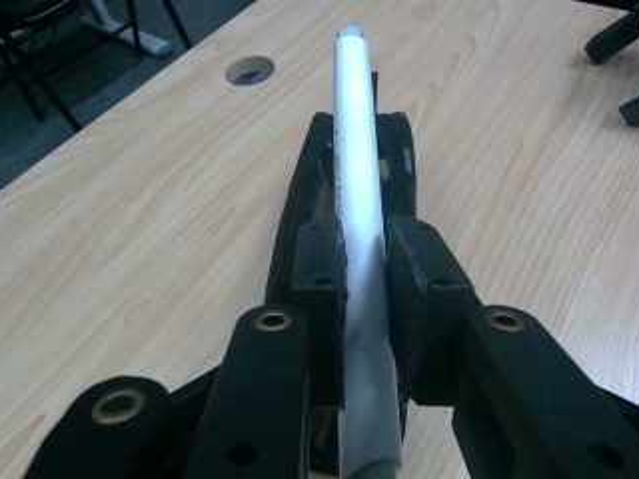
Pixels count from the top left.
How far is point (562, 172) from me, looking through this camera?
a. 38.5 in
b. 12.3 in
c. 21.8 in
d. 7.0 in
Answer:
b.
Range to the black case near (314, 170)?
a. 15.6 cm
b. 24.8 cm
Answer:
b.
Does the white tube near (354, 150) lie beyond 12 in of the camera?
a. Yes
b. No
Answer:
b.
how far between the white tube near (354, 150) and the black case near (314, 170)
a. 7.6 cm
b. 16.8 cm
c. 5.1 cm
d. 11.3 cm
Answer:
d.
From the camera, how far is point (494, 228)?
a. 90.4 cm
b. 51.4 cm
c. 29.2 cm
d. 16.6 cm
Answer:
c.
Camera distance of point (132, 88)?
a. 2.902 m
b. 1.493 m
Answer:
b.
